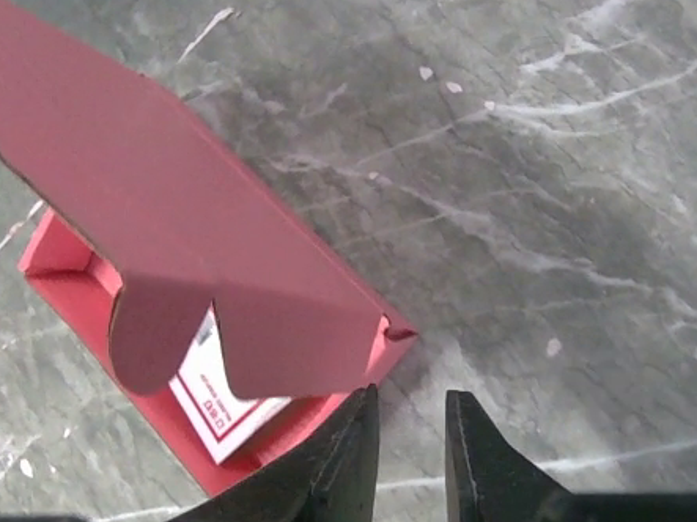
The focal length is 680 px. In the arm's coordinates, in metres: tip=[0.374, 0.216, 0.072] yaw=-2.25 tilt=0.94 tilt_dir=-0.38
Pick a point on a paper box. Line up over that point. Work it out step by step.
Paper box: at (169, 242)
Going straight down, the gripper lands at: (496, 382)
Error right in the image ≈ -0.024 m
Error up in the image ≈ 0.032 m
Image right, in the arm's axes = (cos(yaw), sin(yaw)) = (cos(-2.25), sin(-2.25)) = (-0.628, -0.778)
Image up, in the arm's axes = (-sin(yaw), cos(yaw)) = (0.778, -0.628)
Move = error right · image right + error up · image up = -0.024 · (-0.628, -0.778) + 0.032 · (0.778, -0.628) = (0.040, -0.001) m
New position = tip + move = (0.374, 0.216) + (0.040, -0.001) = (0.414, 0.215) m
Length of the move = √(0.040² + (-0.001)²) = 0.040 m
Lined up before moving (within 0.02 m)? 0.040 ≥ 0.02, so no
